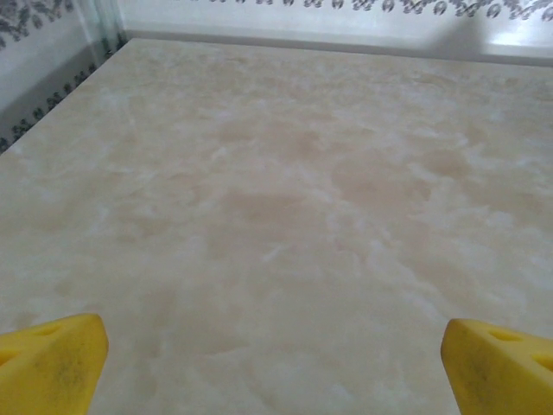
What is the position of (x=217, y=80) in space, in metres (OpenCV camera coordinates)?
(-0.057, -0.137, 0.359)

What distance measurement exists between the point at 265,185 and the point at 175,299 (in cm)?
10.3

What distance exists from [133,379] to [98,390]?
0.015 m

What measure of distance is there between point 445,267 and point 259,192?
12.8 cm

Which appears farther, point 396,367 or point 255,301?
point 255,301

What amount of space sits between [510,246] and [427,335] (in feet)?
0.294

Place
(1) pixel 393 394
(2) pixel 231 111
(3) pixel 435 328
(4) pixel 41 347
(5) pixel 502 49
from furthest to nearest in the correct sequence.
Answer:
(5) pixel 502 49 → (2) pixel 231 111 → (3) pixel 435 328 → (1) pixel 393 394 → (4) pixel 41 347

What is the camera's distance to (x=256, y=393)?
152 mm

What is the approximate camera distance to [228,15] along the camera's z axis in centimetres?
43.6

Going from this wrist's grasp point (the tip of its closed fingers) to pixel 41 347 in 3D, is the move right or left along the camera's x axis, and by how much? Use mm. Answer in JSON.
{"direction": "left", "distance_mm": 50}

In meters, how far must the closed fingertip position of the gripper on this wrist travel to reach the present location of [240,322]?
0.087

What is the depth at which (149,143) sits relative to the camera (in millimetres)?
282

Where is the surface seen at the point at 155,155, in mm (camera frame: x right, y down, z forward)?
(-92, -44, 272)

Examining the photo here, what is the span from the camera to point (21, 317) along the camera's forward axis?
0.579 feet

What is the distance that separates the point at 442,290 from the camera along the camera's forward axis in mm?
189

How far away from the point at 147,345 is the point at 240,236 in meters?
0.081

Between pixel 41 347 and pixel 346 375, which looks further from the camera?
pixel 346 375

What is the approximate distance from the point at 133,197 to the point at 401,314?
0.187m

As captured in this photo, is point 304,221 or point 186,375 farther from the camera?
point 304,221

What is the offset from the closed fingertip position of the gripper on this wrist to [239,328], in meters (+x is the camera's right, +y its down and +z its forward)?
(-0.017, 0.026, 0.079)

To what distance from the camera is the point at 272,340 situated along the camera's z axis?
0.555ft

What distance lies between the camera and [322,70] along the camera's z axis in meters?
0.375

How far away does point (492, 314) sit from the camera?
17.8 cm

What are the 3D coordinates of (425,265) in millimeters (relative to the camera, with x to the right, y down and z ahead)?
(91, 33, 200)

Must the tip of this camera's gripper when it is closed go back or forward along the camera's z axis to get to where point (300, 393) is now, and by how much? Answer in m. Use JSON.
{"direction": "forward", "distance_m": 0.058}

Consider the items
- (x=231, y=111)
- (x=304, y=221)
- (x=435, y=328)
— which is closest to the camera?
(x=435, y=328)

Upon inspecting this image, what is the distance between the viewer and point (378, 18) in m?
0.410
